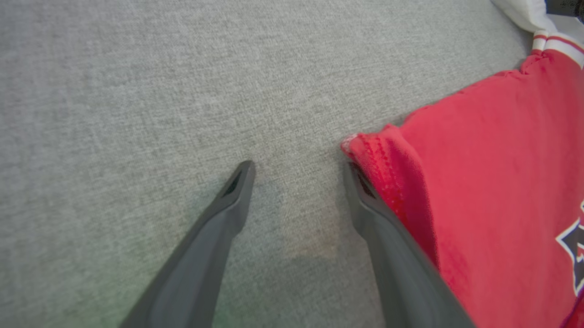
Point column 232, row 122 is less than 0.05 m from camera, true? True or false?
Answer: false
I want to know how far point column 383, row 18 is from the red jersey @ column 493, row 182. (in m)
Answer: approx. 0.121 m
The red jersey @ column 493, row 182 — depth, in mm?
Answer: approx. 123 mm
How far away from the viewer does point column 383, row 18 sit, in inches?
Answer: approx. 5.7 in
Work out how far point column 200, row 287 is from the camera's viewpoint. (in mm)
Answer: approx. 58 mm
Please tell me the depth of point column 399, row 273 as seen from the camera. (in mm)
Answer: approx. 60 mm
